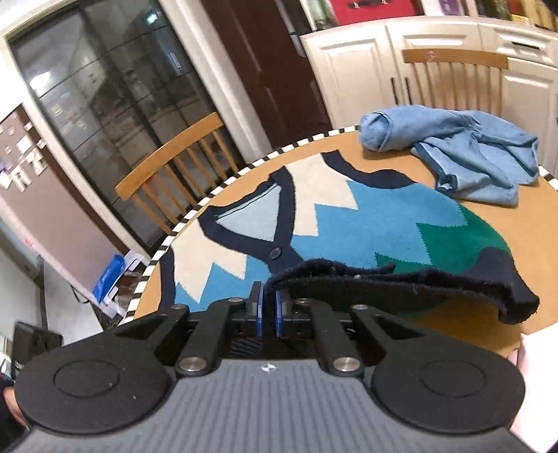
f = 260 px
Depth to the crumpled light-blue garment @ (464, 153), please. 35.8 cm
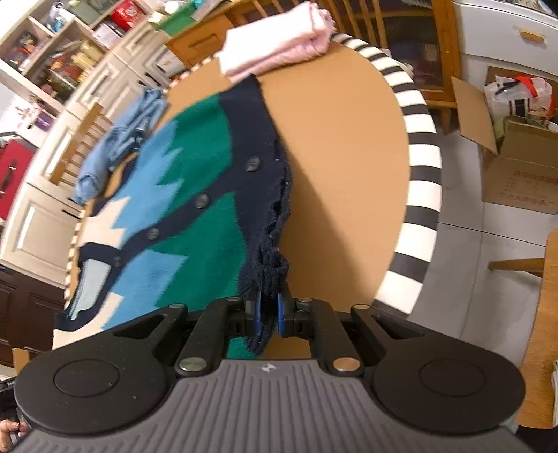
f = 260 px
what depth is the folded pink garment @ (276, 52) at 37.2 cm
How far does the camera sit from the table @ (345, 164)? 25.7 cm
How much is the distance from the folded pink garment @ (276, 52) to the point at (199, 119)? 17.7 cm
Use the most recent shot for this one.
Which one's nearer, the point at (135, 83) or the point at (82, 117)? The point at (82, 117)
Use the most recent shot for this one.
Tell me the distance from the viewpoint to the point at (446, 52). 56.1 cm
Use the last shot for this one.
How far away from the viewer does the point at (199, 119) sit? 41.4 cm
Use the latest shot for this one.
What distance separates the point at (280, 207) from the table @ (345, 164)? 12.7 cm
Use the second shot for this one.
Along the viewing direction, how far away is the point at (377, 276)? 20.0 cm
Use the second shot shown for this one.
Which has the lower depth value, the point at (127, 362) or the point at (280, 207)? The point at (127, 362)
